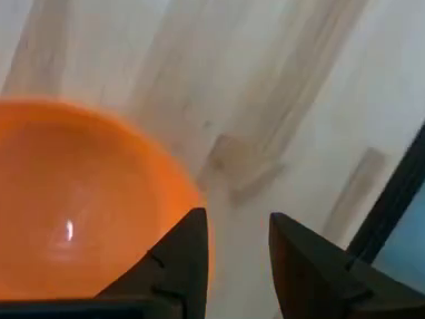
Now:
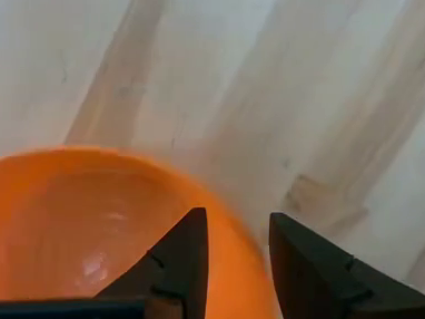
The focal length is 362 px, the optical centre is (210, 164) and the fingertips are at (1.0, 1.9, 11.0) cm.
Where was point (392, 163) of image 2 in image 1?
[304, 120]
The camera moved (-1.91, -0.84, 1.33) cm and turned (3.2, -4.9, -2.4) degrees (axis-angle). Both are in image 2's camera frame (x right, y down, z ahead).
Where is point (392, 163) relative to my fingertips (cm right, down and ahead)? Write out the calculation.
Same point in image 1: (304, 120)
Lens distortion: small
Corrected for the turn = (304, 120) rotated by (-3.2, 4.9, 2.4) degrees = (339, 144)
Parallax in x = 339 − 392 = -53 px
Pixels from centre = 339 − 210 = 129 px
Depth = (focal length × move right − pixels from centre × move ahead) / parallax = (362 × (-1.91) − 129 × 1.33) / (-53) = (-691.42 − 171.57) / (-53) = -862.99 / (-53) = 16.3 cm
Right of the camera = (x − centre x) × depth / focal length = (392 − 210) × 16.3 / 362 = 8.2 cm
Down from the camera = (y − centre y) × depth / focal length = (163 − 164) × 16.3 / 362 = 0.0 cm
Offset = (right, down, depth) − fingertips = (8.2, 0.0, 16.3) − (1.0, 1.9, 11.0) = (7.2, -1.9, 5.3) cm
Between the fingers? no
